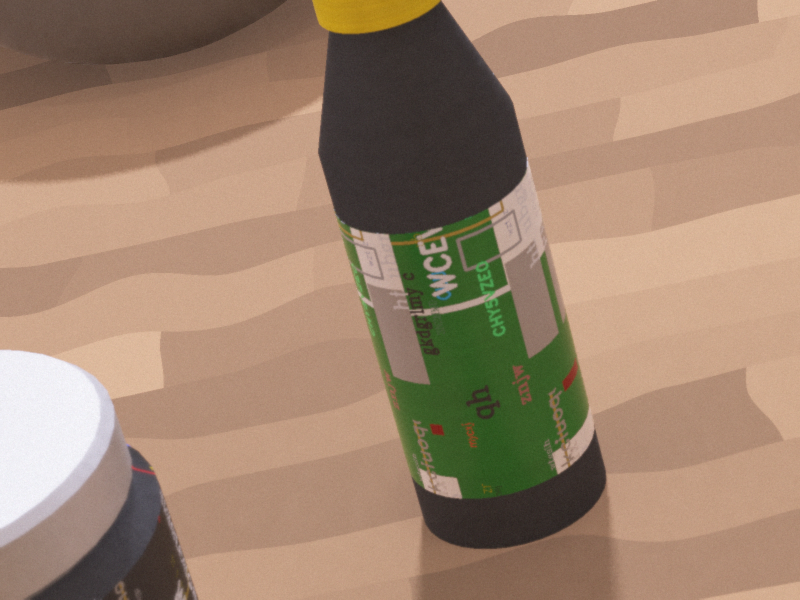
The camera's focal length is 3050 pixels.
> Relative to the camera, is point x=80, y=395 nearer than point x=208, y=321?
yes
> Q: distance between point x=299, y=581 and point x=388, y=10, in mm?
approx 151 mm
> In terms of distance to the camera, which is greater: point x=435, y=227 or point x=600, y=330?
Probably point x=600, y=330.
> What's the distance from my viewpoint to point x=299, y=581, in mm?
Maybe 745 mm.
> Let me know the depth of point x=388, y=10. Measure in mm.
Depth: 676 mm.
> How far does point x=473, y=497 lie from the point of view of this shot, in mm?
730 mm, roughly.
